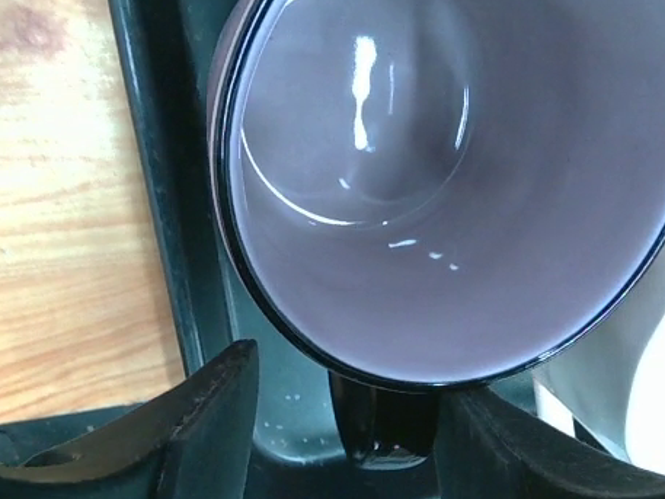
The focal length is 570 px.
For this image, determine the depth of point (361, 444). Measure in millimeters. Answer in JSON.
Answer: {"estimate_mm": 124}
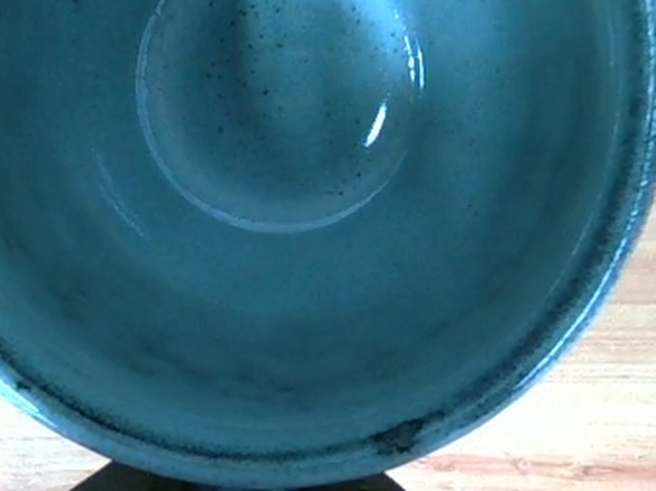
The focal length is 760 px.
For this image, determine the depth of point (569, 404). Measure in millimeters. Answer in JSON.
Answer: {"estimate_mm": 189}
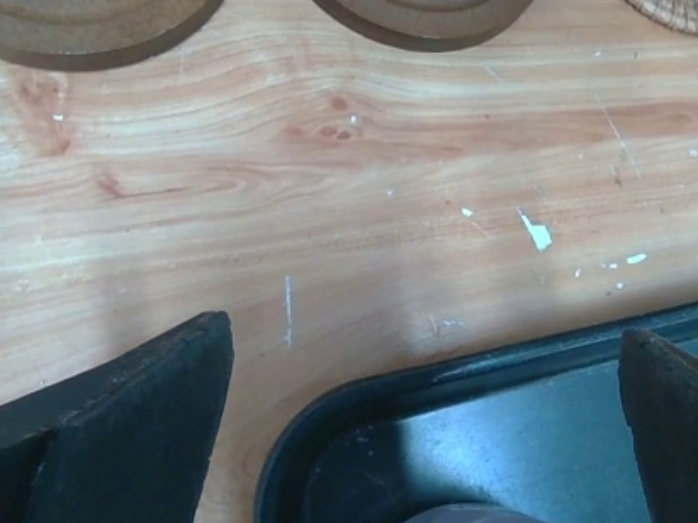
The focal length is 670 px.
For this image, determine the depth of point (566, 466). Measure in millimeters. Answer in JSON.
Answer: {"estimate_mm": 222}
